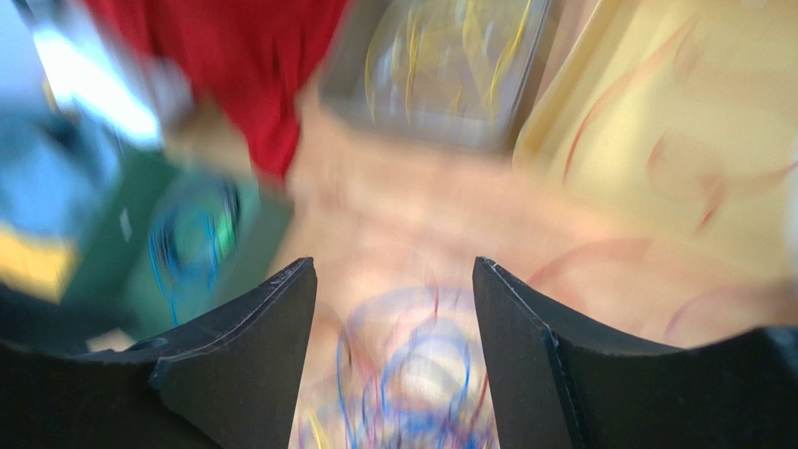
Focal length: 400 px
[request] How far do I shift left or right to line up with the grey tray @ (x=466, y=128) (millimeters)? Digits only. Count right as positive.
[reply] +56
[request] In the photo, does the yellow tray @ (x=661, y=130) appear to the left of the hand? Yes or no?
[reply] No.
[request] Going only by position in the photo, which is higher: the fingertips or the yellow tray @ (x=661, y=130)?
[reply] The yellow tray @ (x=661, y=130).
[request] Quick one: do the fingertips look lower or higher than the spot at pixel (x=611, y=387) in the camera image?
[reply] Higher.
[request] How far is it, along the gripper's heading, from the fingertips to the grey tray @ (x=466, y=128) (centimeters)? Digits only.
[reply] 17.2
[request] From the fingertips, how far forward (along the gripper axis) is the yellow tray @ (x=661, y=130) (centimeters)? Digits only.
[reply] 16.5
